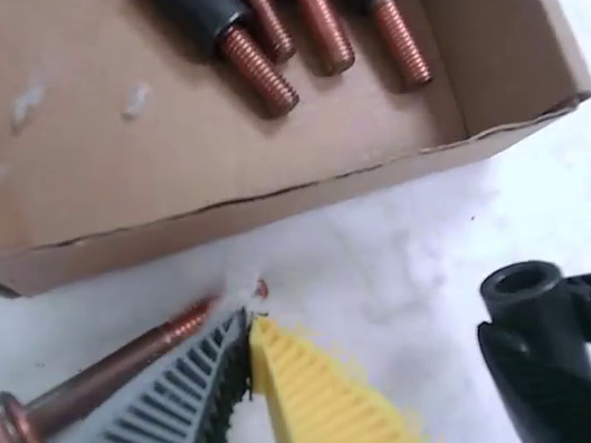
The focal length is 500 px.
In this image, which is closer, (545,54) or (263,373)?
(263,373)

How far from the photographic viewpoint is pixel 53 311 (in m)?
0.130

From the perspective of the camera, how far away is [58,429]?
0.117 meters

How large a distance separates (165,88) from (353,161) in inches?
2.42

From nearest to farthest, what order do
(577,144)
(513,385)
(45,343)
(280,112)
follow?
(513,385) → (45,343) → (280,112) → (577,144)

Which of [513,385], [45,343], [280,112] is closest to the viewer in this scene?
[513,385]

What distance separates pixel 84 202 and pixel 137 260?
0.072 feet

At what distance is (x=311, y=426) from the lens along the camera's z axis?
87mm

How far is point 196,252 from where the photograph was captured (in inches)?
5.66

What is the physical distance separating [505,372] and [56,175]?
0.396 ft

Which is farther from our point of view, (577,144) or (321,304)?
(577,144)

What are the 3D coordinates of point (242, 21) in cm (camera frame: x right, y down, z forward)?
(-1.6, -5.9, 15.0)

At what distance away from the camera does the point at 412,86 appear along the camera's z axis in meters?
0.171

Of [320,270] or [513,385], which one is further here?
[320,270]

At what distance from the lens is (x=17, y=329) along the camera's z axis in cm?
12.7

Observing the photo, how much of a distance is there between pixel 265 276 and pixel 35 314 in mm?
62

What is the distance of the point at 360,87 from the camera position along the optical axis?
0.168m

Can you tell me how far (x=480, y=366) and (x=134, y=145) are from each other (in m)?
0.124

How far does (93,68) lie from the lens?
14.5 cm

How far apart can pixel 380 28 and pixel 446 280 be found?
85 millimetres

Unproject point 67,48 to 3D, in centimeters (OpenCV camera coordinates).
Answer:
(-6.6, -5.0, 14.5)

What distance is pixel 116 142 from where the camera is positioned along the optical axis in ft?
0.466

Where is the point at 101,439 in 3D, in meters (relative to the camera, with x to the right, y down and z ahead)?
(-0.032, 0.035, 0.081)
